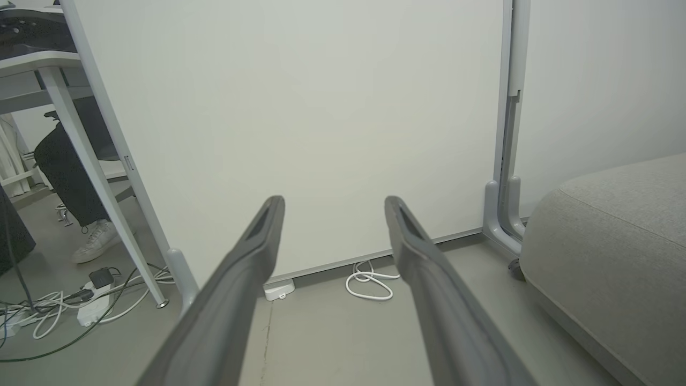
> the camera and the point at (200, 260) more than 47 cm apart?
yep
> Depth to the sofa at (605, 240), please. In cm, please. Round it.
about 41 cm
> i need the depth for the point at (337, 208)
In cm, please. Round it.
about 75 cm
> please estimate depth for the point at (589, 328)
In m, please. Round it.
about 0.45 m
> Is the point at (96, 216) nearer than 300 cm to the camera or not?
yep
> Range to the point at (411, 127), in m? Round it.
about 0.70 m
